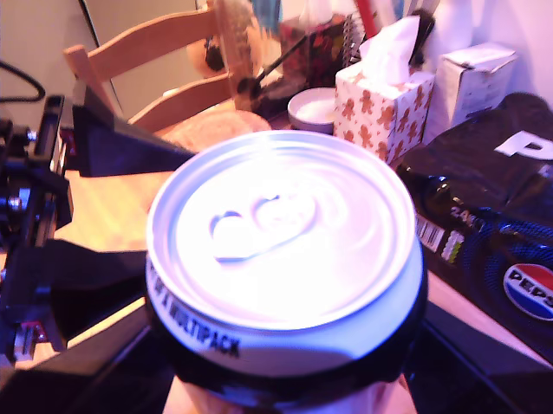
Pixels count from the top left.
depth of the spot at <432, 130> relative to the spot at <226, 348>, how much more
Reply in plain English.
The distance from the camera to the spot at <432, 130> minus the distance to the spot at <226, 348> comes out to 55.4 cm.
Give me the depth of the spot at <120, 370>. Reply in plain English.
The spot at <120, 370> has a depth from the camera of 8.4 cm.
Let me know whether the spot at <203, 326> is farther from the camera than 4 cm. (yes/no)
Yes
